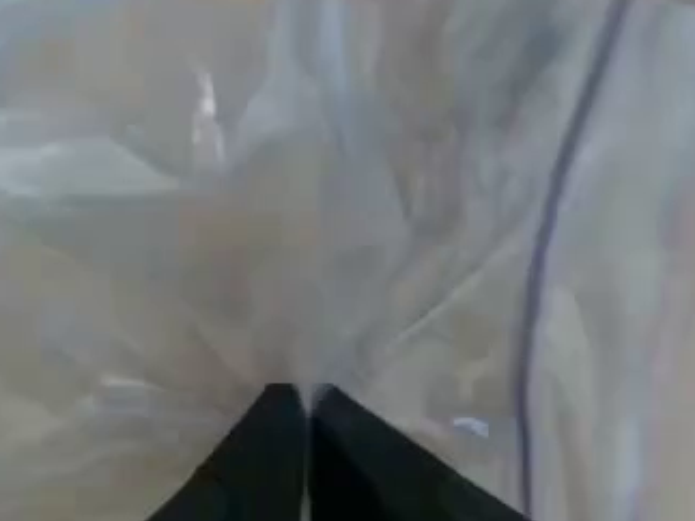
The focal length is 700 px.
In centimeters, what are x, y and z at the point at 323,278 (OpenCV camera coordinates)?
(-0.5, 0.3, 12.3)

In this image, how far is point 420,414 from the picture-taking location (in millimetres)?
122

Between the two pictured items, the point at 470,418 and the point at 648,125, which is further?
the point at 648,125

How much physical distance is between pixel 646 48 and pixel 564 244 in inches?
1.74

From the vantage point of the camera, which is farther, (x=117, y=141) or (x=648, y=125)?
(x=648, y=125)

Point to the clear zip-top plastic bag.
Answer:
[173,268]

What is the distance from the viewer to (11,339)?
106 millimetres

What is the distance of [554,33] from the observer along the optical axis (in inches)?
5.64

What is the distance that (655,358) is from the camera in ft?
0.443

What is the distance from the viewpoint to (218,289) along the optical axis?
117 mm

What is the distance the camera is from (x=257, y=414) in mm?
89

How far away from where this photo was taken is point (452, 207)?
5.15 inches

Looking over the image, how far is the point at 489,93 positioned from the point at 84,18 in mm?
75

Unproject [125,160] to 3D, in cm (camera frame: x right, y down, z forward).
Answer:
(-3.9, -1.8, 11.8)

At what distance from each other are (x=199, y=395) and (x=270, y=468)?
0.141 ft

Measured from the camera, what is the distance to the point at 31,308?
108 millimetres

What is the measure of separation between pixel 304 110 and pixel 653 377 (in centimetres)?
7.8
